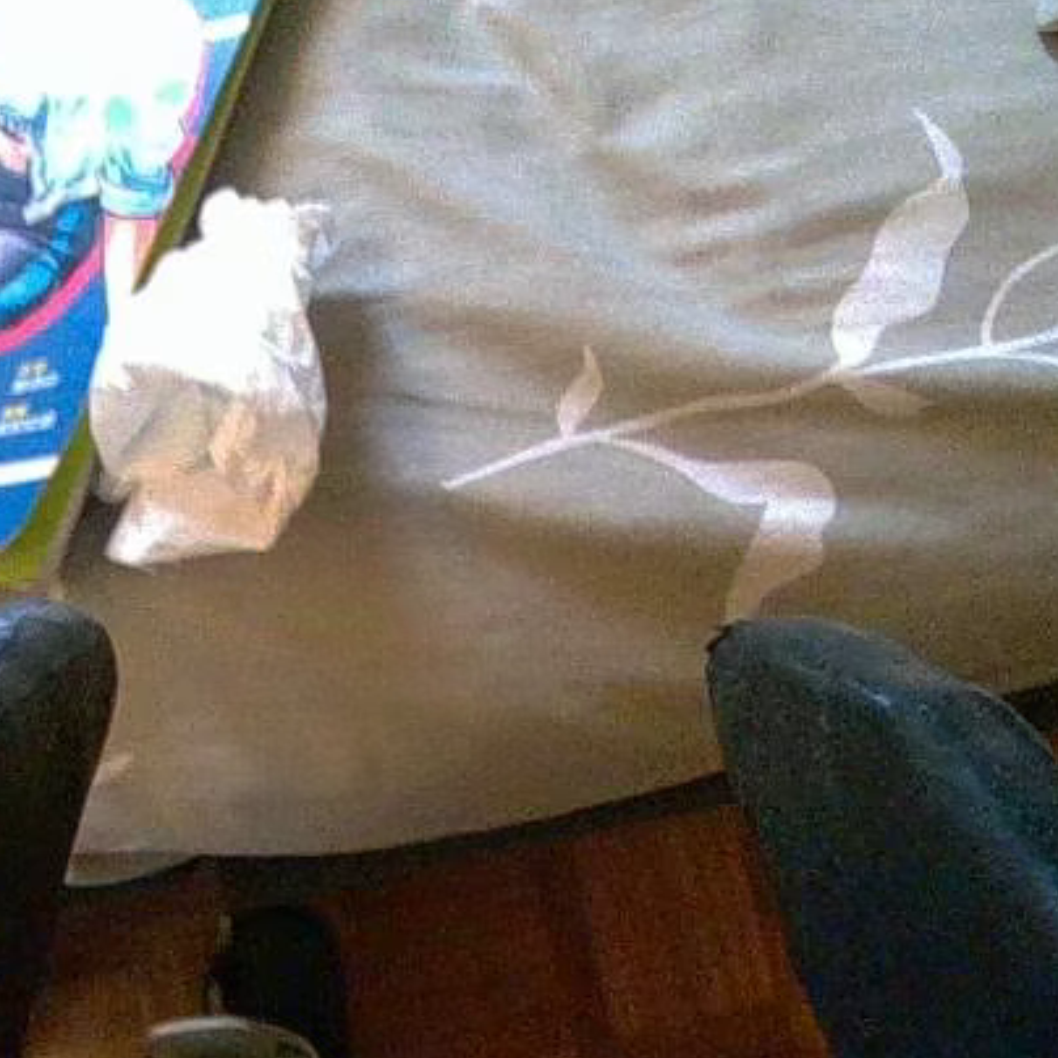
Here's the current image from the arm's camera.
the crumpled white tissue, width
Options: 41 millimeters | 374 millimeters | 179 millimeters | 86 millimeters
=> 41 millimeters
